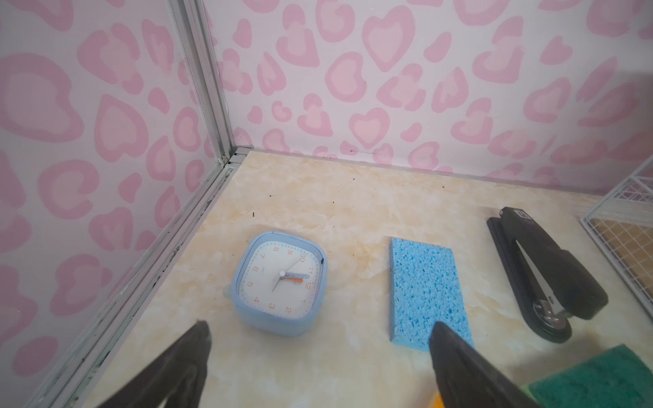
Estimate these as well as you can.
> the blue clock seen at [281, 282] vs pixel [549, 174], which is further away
pixel [549, 174]
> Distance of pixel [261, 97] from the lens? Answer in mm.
424 millimeters
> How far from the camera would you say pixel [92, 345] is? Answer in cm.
24.9 centimeters
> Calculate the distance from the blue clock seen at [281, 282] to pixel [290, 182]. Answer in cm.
19.7 centimeters
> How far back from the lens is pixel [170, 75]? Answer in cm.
34.5 centimeters
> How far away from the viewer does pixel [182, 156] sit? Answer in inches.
15.4 inches
